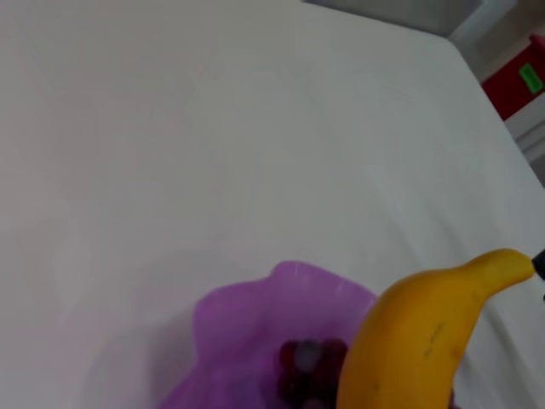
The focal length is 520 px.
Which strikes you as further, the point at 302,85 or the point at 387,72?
the point at 387,72

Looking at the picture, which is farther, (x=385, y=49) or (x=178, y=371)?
(x=385, y=49)

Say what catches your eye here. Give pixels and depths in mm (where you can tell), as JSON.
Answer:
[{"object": "banana", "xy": [417, 336]}, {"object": "green label", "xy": [532, 78]}, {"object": "plate", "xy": [248, 324], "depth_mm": 322}]

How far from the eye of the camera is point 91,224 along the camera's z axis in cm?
30.8

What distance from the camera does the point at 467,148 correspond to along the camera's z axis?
626 millimetres

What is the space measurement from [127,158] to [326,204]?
0.170 meters

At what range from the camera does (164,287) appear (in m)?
0.313

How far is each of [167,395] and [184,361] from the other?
0.023 metres

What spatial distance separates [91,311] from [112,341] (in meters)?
0.020

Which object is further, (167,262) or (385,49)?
(385,49)

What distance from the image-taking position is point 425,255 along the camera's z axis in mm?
473

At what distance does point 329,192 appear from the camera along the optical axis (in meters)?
0.443

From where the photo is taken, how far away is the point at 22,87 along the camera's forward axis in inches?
12.93

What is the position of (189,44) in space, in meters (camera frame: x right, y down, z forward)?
(-0.065, -0.136, 0.437)

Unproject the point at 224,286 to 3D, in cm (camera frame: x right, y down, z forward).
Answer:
(-2.7, 5.1, 32.7)

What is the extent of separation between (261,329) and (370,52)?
40.4 cm

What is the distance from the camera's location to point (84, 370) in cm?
26.6

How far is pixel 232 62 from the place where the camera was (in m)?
0.458
